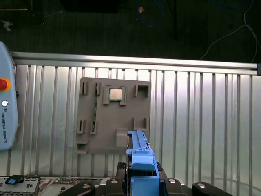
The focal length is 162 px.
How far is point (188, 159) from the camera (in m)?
0.479
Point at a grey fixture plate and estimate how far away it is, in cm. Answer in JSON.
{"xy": [114, 115], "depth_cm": 46.4}
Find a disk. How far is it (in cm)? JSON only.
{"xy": [140, 156], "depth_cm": 12.6}
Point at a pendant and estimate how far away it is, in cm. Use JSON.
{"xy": [6, 110], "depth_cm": 42.1}
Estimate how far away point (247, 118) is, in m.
0.493
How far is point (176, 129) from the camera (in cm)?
48.1
